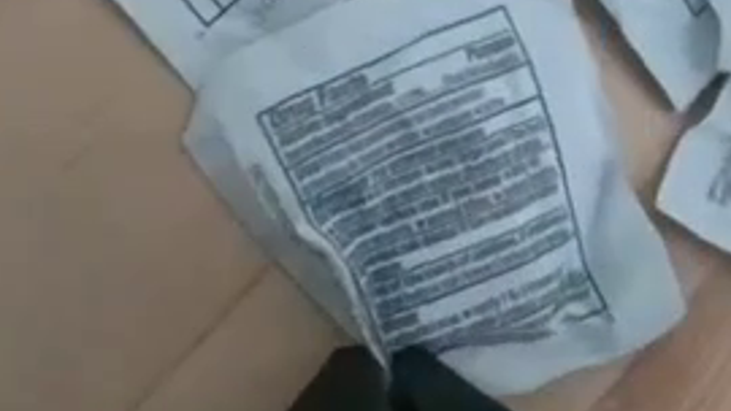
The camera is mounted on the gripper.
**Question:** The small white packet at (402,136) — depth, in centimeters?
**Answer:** I'd estimate 7.7 centimeters.

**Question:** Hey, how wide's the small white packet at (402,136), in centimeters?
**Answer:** roughly 3.4 centimeters

